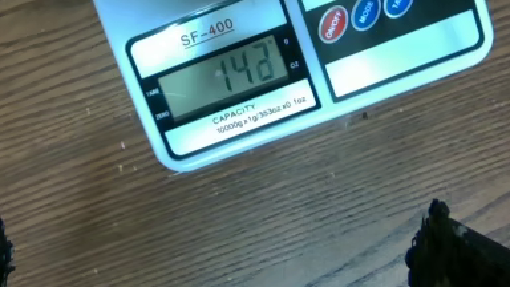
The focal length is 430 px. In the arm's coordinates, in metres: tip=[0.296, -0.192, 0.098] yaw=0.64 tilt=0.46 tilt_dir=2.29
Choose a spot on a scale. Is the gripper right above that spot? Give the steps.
Scale: at (392, 71)
Going straight down, the gripper lands at: (225, 162)
Offset right in the image ≈ 0.070 m
Offset up in the image ≈ 0.040 m
Image right, in the arm's axes = (cos(yaw), sin(yaw)) = (cos(0.64), sin(0.64)) = (0.802, 0.597)
Image up, in the arm's axes = (-sin(yaw), cos(yaw)) = (-0.597, 0.802)
Move = offset right · image right + offset up · image up = 0.070 · (0.802, 0.597) + 0.040 · (-0.597, 0.802) = (0.032, 0.074) m
Target = tip + move = (0.296, -0.192) + (0.032, 0.074) = (0.328, -0.118) m
Length of the move = √(0.032² + 0.074²) = 0.081 m
Lined up (within 0.02 m)? 0.081 ≥ 0.02, so no
